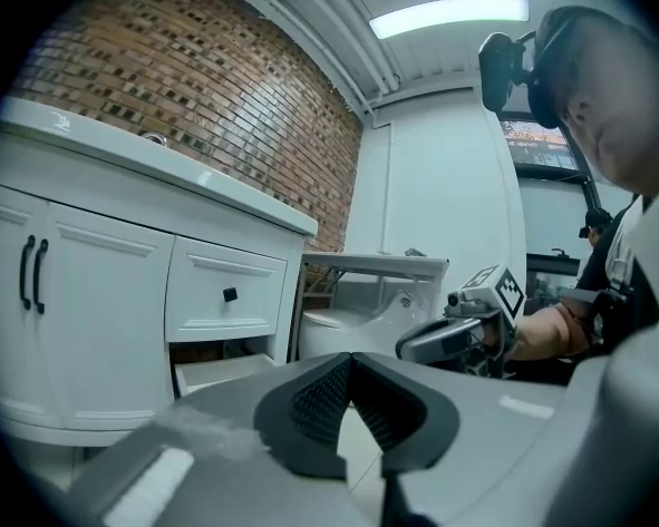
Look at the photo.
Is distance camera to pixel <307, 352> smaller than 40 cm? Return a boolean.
false
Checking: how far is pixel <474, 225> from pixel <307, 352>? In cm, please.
Around 122.3 cm.
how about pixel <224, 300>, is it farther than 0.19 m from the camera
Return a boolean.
true
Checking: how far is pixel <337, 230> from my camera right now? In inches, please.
It's about 54.2 in away.
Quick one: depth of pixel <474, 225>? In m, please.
Estimated at 0.828 m.
